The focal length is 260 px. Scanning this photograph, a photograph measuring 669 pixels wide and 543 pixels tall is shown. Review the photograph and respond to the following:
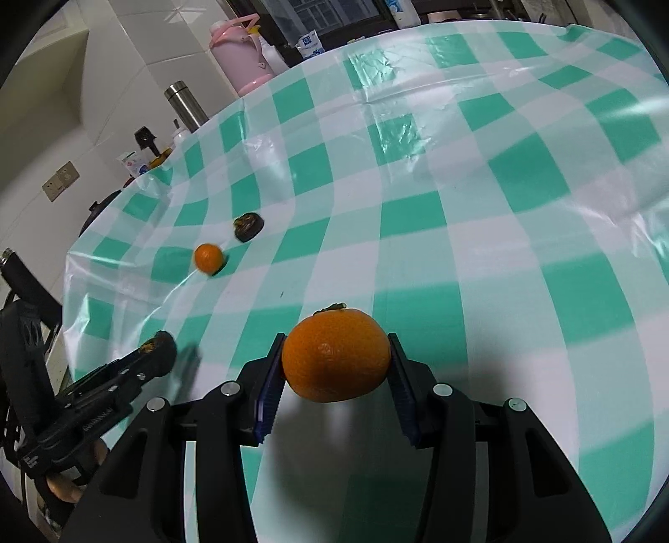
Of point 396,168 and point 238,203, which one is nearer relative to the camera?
point 396,168

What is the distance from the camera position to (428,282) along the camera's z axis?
15.7cm

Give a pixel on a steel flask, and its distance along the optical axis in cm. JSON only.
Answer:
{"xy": [186, 107], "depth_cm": 48.0}

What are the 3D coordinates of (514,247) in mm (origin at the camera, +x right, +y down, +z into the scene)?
(119, -19, 141)

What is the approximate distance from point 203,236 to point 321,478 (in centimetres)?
35.8

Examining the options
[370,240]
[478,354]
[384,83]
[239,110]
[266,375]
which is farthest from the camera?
[239,110]

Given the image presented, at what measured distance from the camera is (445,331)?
130 mm

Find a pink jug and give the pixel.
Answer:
[243,54]

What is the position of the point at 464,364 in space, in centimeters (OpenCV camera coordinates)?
(6.5, 4.5, 11.3)

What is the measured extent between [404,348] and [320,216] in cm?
18.4

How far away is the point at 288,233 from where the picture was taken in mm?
281

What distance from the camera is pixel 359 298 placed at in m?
0.173

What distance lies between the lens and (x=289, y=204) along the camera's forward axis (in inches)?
12.52

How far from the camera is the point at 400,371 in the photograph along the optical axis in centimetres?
8.9

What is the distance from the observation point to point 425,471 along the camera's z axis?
0.086 m

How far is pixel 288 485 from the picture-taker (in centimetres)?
10.3

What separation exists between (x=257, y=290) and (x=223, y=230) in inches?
7.01

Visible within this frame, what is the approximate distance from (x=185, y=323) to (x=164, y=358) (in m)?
0.104

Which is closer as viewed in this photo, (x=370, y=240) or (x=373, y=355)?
(x=373, y=355)
